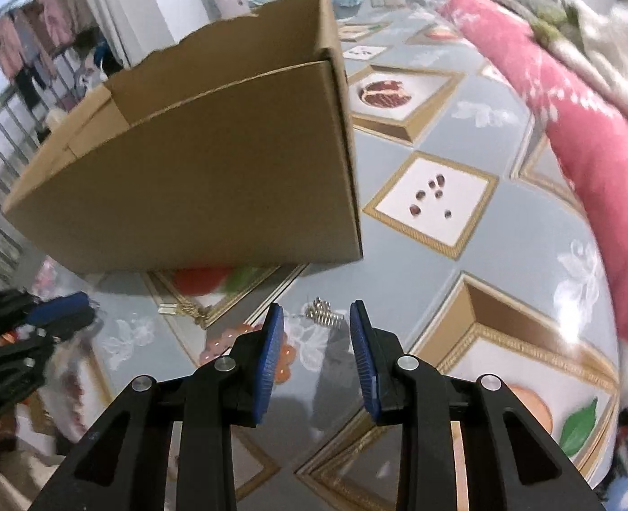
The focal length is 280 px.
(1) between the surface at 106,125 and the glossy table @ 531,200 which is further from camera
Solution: The surface at 106,125 is farther.
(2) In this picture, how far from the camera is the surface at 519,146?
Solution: 14.9 cm, roughly.
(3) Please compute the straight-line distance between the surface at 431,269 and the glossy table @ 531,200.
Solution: My estimate is 8.3 cm.
